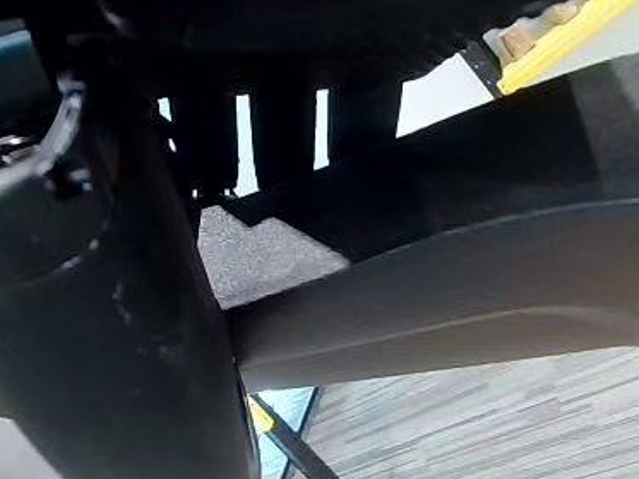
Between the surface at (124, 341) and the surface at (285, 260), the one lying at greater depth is the surface at (285, 260).
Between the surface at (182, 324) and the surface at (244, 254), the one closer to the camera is the surface at (182, 324).
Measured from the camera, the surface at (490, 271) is 8.6 centimeters away.
